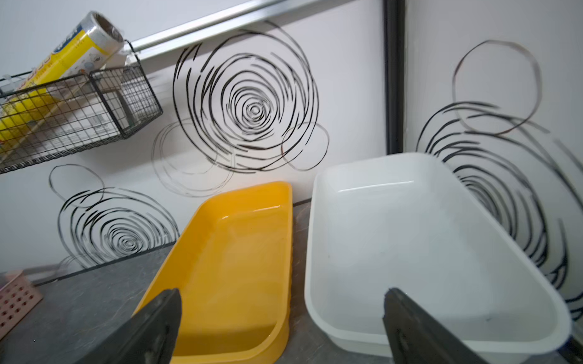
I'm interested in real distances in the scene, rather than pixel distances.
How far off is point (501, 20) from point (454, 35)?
0.215 feet

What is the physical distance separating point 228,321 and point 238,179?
30.5 cm

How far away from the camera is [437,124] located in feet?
1.33

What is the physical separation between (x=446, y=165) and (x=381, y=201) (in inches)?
5.30

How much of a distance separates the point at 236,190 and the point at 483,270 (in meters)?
0.48

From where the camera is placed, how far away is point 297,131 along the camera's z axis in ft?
1.70

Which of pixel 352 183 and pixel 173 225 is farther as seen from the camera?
pixel 173 225

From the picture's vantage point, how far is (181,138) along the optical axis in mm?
490

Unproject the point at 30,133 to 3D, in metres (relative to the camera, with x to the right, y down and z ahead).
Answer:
(-0.379, -0.065, 0.285)

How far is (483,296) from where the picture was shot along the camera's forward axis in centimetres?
29.3

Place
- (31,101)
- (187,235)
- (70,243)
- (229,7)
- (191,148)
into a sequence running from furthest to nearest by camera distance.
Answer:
1. (70,243)
2. (191,148)
3. (187,235)
4. (229,7)
5. (31,101)

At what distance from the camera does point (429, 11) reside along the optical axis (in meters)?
0.35

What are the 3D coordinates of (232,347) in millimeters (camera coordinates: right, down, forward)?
(-89, 230, 314)

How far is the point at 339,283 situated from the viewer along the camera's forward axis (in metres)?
0.35

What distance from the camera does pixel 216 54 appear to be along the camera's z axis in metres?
0.43

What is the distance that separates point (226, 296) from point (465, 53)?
0.52 metres

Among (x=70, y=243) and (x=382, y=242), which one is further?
(x=70, y=243)

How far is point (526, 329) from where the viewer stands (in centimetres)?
25.7

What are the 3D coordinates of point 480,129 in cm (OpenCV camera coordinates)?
(27.6, -7.2, 32.3)

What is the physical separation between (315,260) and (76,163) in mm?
596

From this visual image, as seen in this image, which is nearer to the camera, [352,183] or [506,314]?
[506,314]

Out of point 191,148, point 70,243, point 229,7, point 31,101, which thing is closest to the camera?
point 31,101

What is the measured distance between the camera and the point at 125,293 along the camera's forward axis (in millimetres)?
452
